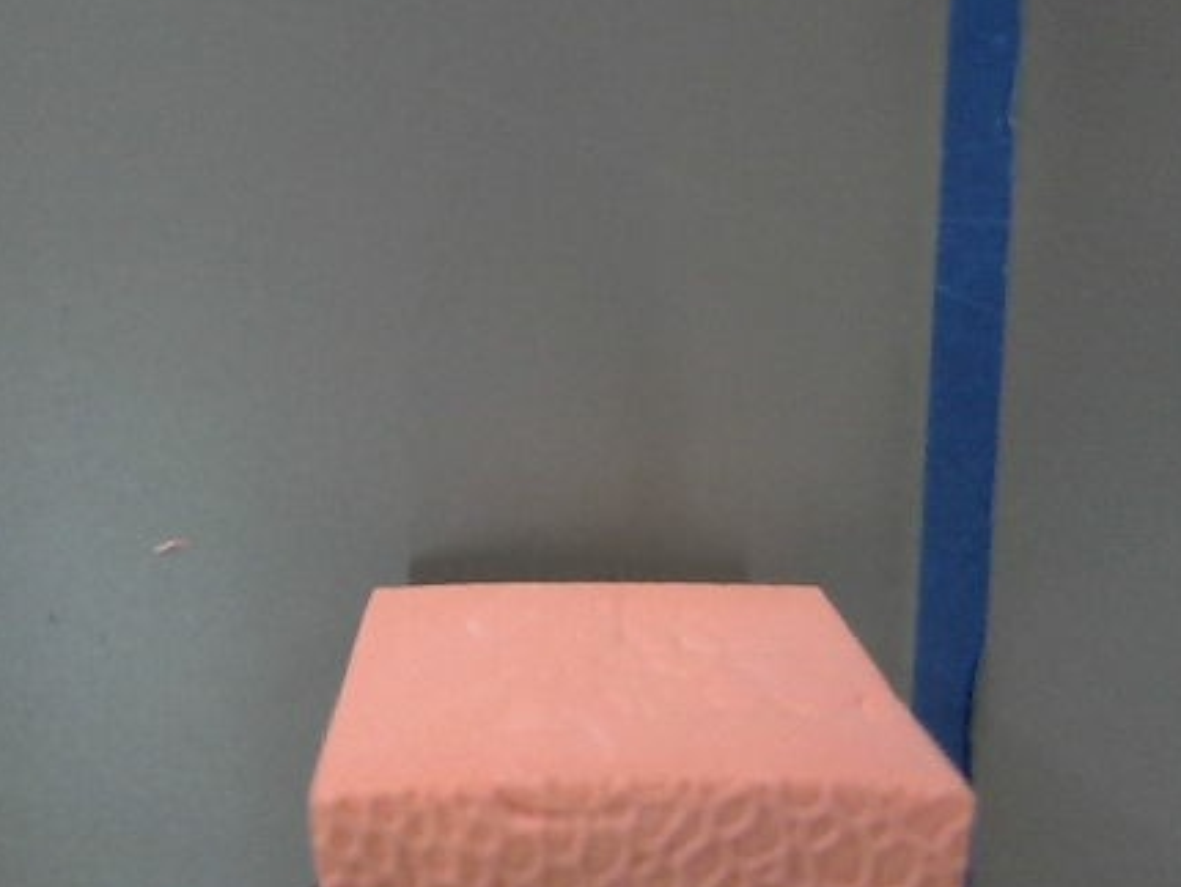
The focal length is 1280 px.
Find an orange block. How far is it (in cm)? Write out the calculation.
Pixel: (641, 836)
Opposite edges: (314, 841), (965, 841)
Size in pixels = 965 - 314 = 651 px
True size ~ 6.4 cm
Depth = focal length * true size / size in pixels = 1280 * 6.4 / 651 = 12.6 cm
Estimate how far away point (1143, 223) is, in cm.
17.4
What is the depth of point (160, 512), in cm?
18.2
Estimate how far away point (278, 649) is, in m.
0.183
